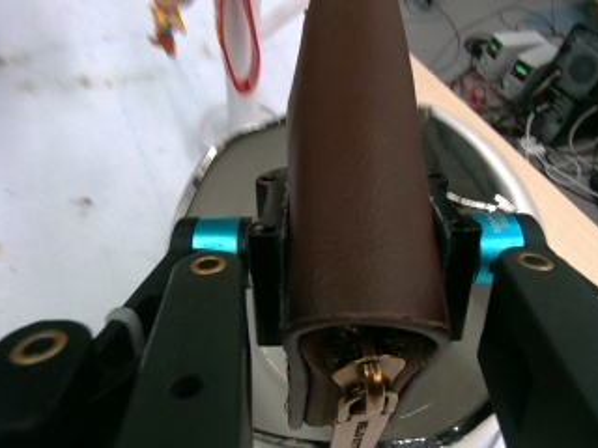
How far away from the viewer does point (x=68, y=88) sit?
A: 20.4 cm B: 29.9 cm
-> B
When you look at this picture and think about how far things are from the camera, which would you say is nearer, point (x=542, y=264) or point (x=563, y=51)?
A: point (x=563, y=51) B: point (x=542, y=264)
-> B
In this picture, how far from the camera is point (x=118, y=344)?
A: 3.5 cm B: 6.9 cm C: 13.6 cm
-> B
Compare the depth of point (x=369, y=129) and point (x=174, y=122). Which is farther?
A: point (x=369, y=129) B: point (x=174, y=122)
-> B
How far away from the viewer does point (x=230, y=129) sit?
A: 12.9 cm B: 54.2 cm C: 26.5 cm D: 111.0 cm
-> C
